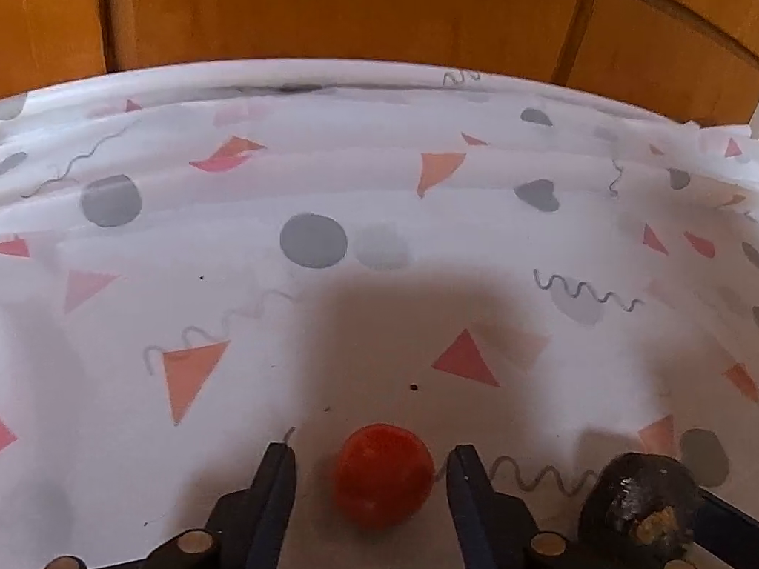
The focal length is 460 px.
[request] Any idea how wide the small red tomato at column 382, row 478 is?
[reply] 2.7 centimetres.
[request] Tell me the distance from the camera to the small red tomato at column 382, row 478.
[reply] 11.8 centimetres.
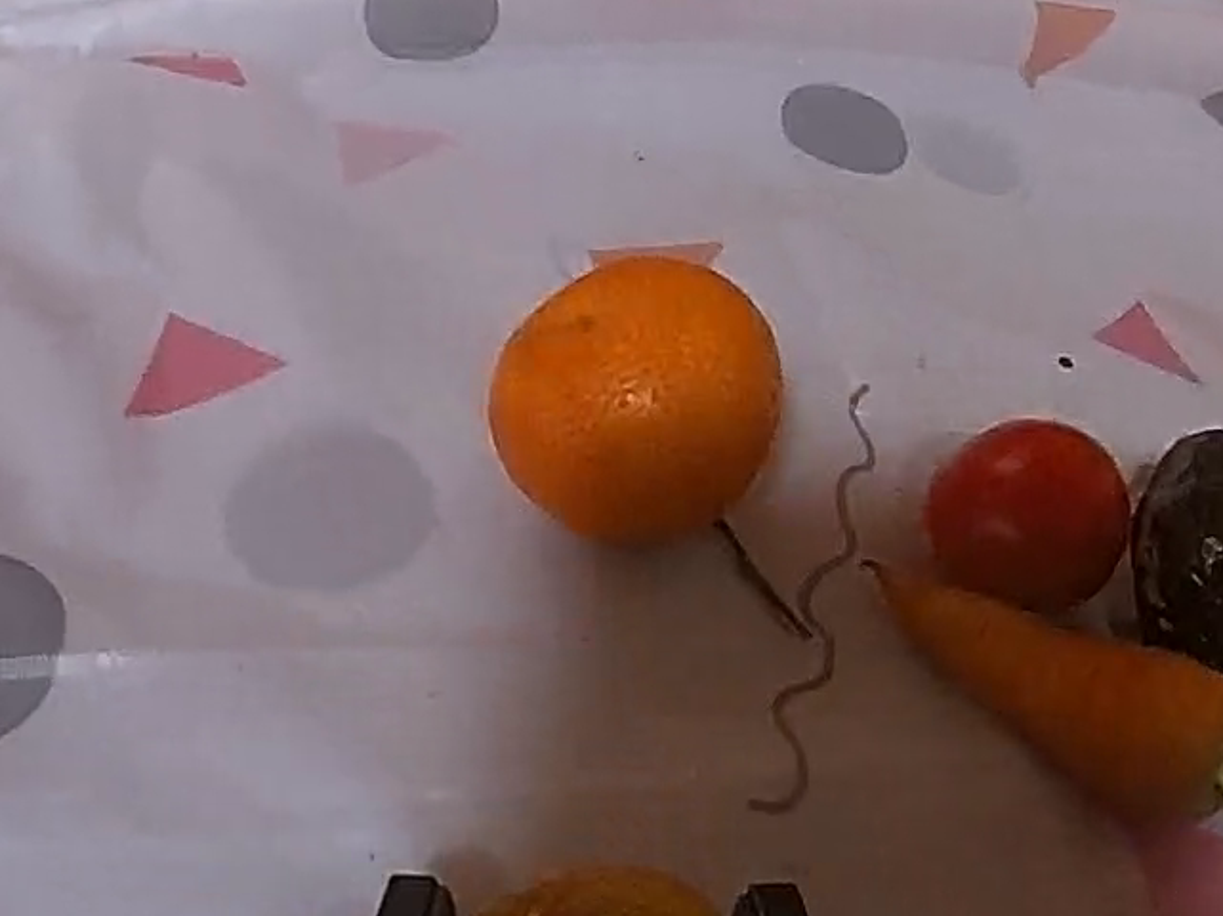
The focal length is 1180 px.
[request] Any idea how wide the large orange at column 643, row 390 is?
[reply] 3.7 centimetres.
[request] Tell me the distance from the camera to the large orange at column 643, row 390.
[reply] 14.7 centimetres.
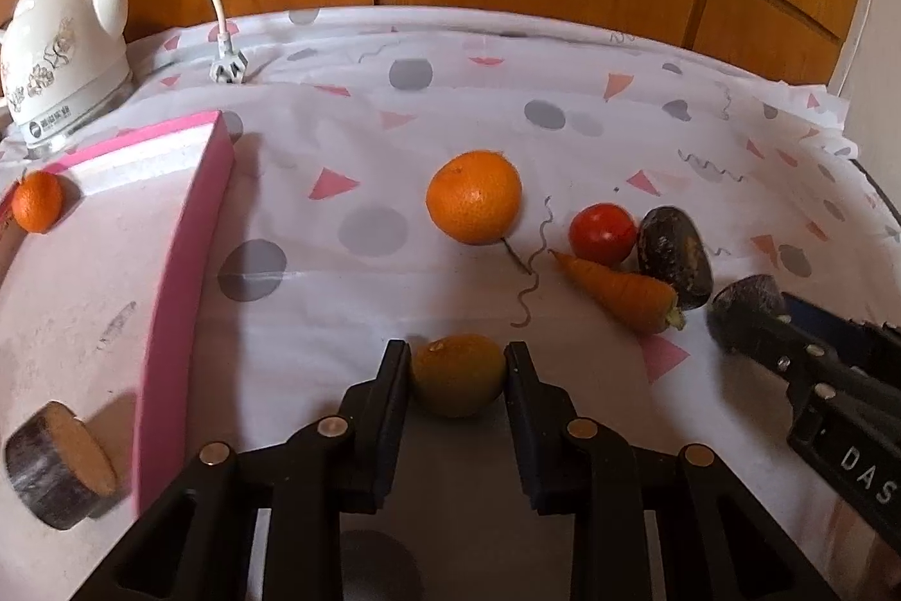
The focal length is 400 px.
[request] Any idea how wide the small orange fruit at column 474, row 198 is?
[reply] 3.9 centimetres.
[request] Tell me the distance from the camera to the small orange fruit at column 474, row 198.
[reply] 15.3 centimetres.
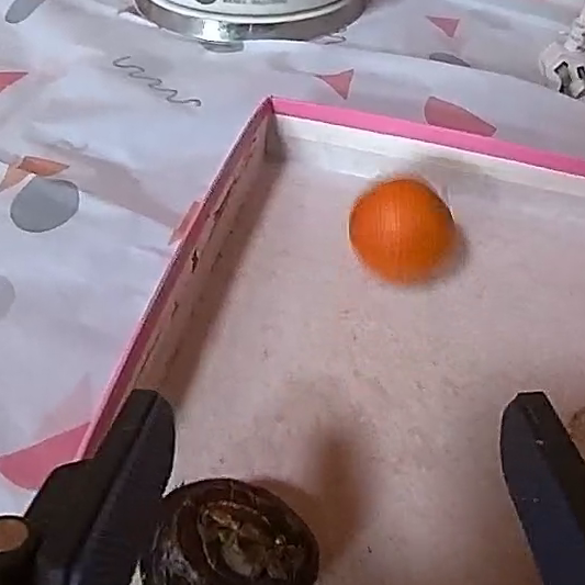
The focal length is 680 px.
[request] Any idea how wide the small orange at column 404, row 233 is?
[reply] 3.5 centimetres.
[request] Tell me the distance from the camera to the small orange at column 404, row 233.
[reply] 22.7 centimetres.
